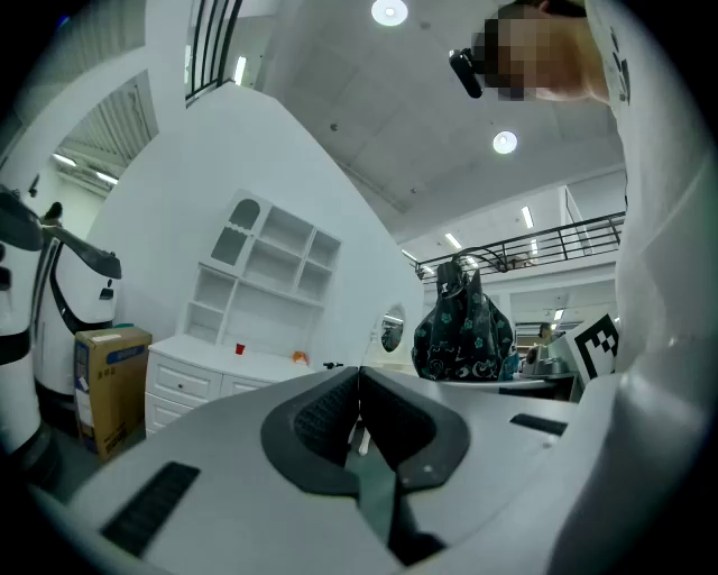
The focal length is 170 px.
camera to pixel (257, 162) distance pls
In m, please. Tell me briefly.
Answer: Roughly 1.34 m from the viewpoint.
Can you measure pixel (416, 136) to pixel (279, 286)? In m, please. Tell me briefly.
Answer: Just about 5.19 m.
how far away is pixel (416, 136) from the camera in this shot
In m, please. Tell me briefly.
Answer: Maybe 3.60 m.
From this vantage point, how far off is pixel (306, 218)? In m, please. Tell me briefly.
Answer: Maybe 1.63 m.
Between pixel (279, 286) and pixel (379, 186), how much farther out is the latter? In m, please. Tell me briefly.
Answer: by 3.90 m
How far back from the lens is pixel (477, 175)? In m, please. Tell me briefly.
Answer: 4.10 m from the camera.
